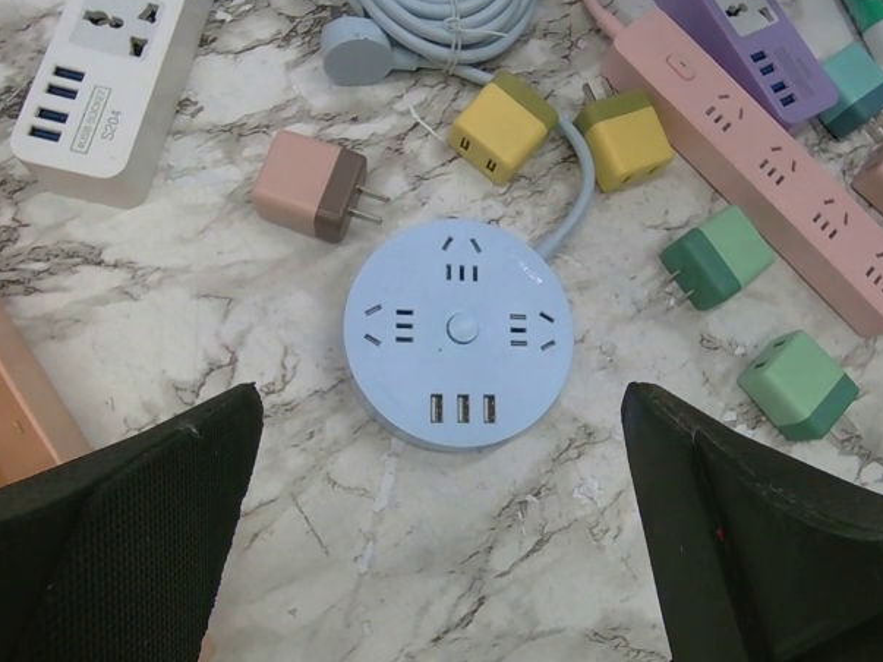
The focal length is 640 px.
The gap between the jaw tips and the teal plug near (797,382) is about 0.25 meters.
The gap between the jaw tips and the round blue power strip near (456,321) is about 0.14 meters.
